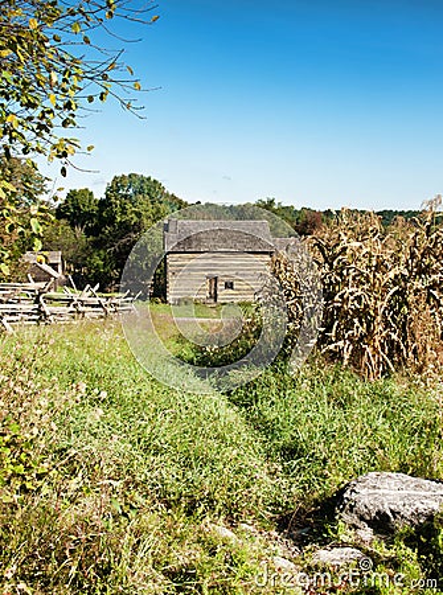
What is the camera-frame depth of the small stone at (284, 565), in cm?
416.6
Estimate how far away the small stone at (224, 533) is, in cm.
416.0
